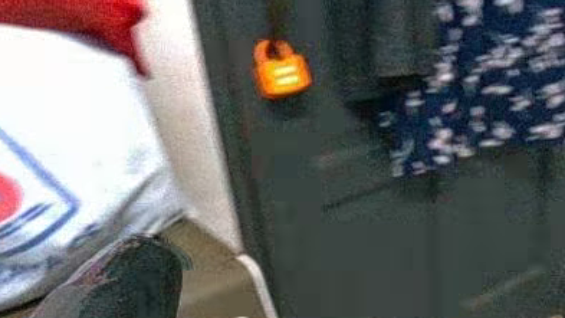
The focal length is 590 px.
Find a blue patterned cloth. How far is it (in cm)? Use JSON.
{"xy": [501, 23], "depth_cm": 95.5}
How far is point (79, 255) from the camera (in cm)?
42.9
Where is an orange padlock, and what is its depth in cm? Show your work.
Position in the image: (279, 66)
Endpoints: (280, 40), (284, 96)
Apparent size = sqrt((284 - 280)**2 + (96 - 40)**2) = 56 px
Physical size ~ 7.8 cm
Depth = focal length * physical size / apparent size = 590 * 7.8 / 56 = 82.2 cm
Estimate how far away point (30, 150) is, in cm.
41.8
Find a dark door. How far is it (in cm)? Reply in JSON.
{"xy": [436, 190], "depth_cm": 105.2}
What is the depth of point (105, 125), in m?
0.459
